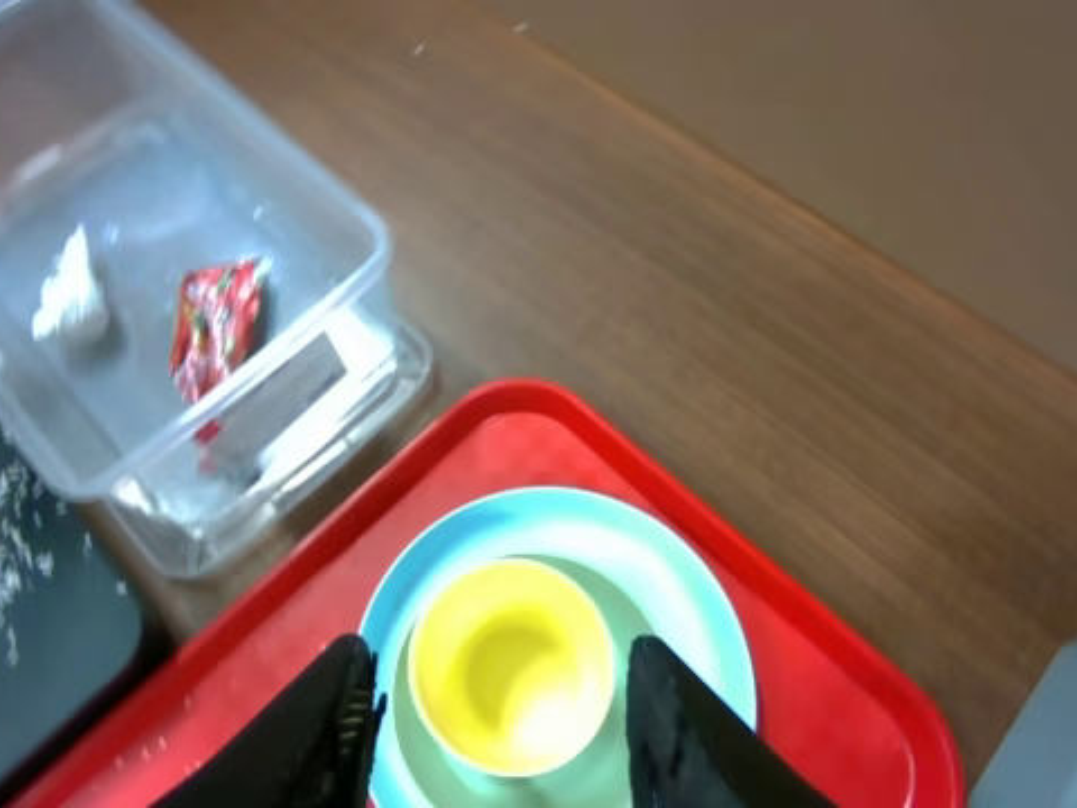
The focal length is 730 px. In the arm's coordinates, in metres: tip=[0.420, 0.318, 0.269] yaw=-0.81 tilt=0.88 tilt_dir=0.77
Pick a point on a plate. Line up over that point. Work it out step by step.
Plate: at (573, 528)
Where the gripper would land: (510, 728)
Error right in the image: about 0.033 m
Error up in the image: about 0.096 m
Image right, in the arm's axes = (cos(yaw), sin(yaw)) = (cos(-0.81), sin(-0.81)) = (0.689, -0.724)
Image up, in the arm's axes = (-sin(yaw), cos(yaw)) = (0.724, 0.689)
Move = error right * image right + error up * image up = 0.033 * (0.689, -0.724) + 0.096 * (0.724, 0.689) = (0.092, 0.042) m
Target = tip + move = (0.420, 0.318) + (0.092, 0.042) = (0.512, 0.360) m
Length of the move = sqrt(0.092^2 + 0.042^2) = 0.101 m
Lined up already (within 0.02 m)? 0.101 >= 0.02, so no
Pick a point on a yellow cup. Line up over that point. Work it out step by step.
Yellow cup: at (512, 649)
Where the gripper would land: (510, 728)
Error right in the image: about 0.001 m
Error up in the image: about 0.035 m
Image right, in the arm's axes = (cos(yaw), sin(yaw)) = (cos(-0.81), sin(-0.81)) = (0.689, -0.724)
Image up, in the arm's axes = (-sin(yaw), cos(yaw)) = (0.724, 0.689)
Move = error right * image right + error up * image up = 0.001 * (0.689, -0.724) + 0.035 * (0.724, 0.689) = (0.026, 0.023) m
Target = tip + move = (0.420, 0.318) + (0.026, 0.023) = (0.446, 0.341) m
Length of the move = sqrt(0.026^2 + 0.023^2) = 0.035 m
Lined up already (within 0.02 m)? 0.035 >= 0.02, so no
